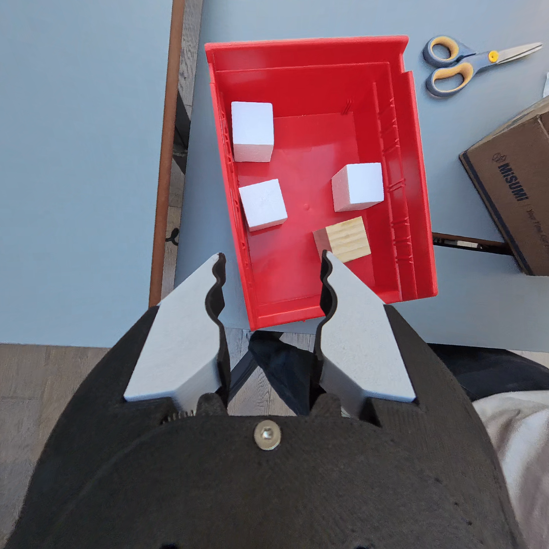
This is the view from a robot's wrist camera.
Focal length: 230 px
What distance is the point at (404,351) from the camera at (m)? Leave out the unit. 0.073
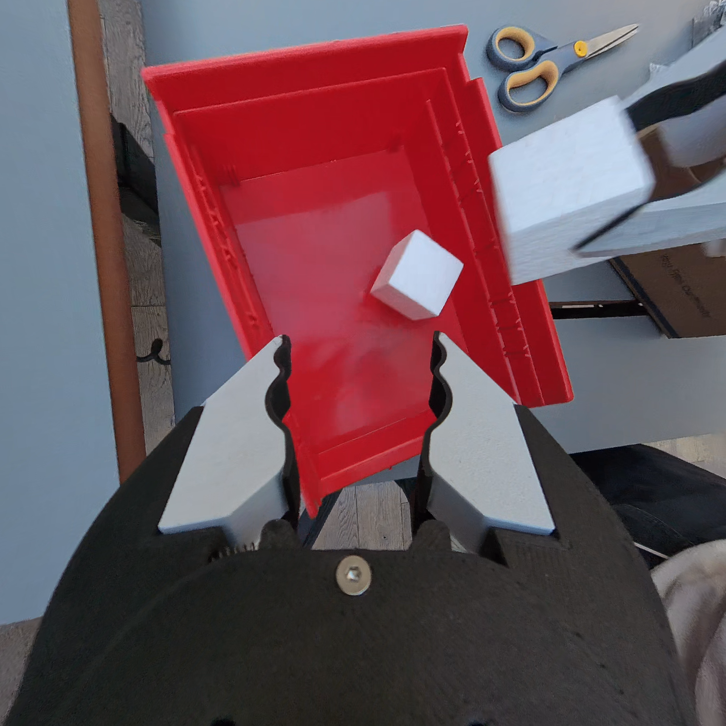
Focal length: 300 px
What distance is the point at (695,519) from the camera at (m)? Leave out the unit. 0.341
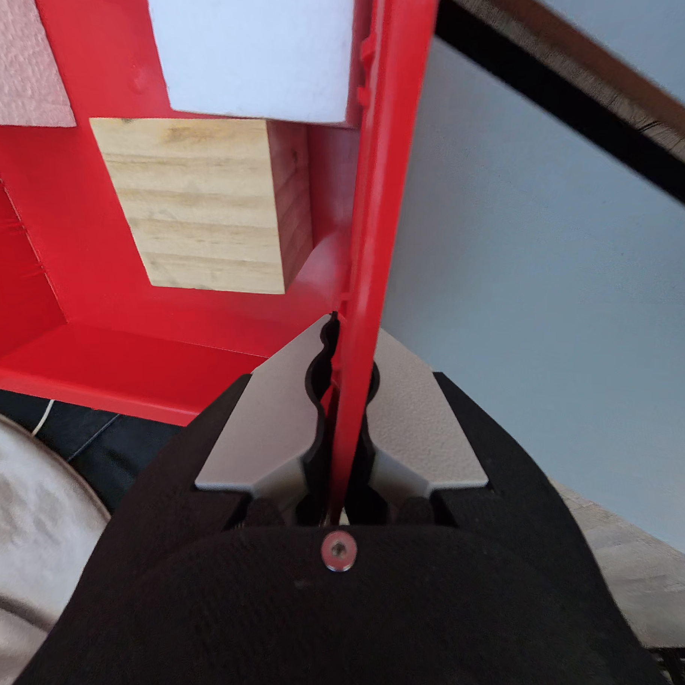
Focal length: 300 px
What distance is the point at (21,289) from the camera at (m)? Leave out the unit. 0.165
